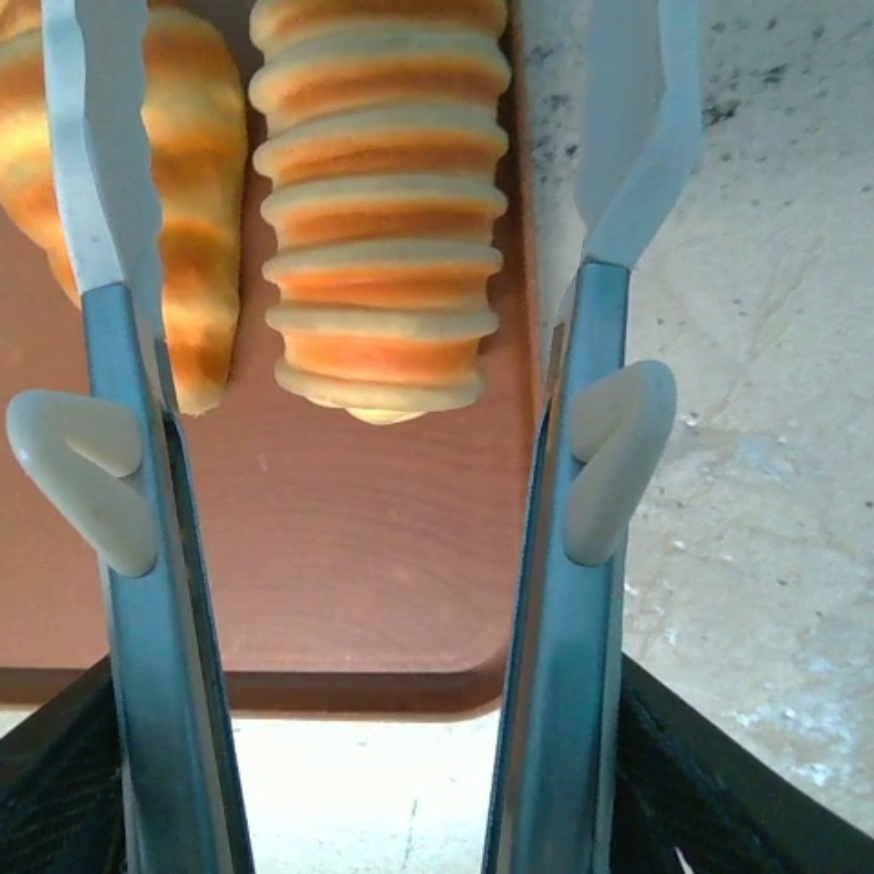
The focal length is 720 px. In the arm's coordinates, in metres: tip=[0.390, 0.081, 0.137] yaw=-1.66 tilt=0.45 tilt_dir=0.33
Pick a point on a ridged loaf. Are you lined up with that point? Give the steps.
Ridged loaf: pixel (377, 219)
Where the gripper would land: (444, 509)
Error right in the image ≈ -0.012 m
Error up in the image ≈ 0.078 m
Image right, in the arm's axes = (cos(yaw), sin(yaw)) = (cos(-1.66), sin(-1.66)) = (-0.089, -0.996)
Image up, in the arm's axes = (-sin(yaw), cos(yaw)) = (0.996, -0.089)
Move = error right · image right + error up · image up = -0.012 · (-0.089, -0.996) + 0.078 · (0.996, -0.089) = (0.079, 0.005) m
New position = tip + move = (0.390, 0.081) + (0.079, 0.005) = (0.469, 0.086) m
Length of the move = √(0.079² + 0.005²) = 0.079 m
Lined up (within 0.02 m)? 0.079 ≥ 0.02, so no
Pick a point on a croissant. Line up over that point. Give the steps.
Croissant: pixel (197, 164)
Where the gripper would land: (444, 509)
Error right in the image ≈ -0.063 m
Error up in the image ≈ 0.099 m
Image right, in the arm's axes = (cos(yaw), sin(yaw)) = (cos(-1.66), sin(-1.66)) = (-0.089, -0.996)
Image up, in the arm's axes = (-sin(yaw), cos(yaw)) = (0.996, -0.089)
Move = error right · image right + error up · image up = -0.063 · (-0.089, -0.996) + 0.099 · (0.996, -0.089) = (0.104, 0.054) m
New position = tip + move = (0.390, 0.081) + (0.104, 0.054) = (0.494, 0.135) m
Length of the move = √(0.104² + 0.054²) = 0.117 m
Lined up before the move (within 0.02 m)? 0.117 ≥ 0.02, so no
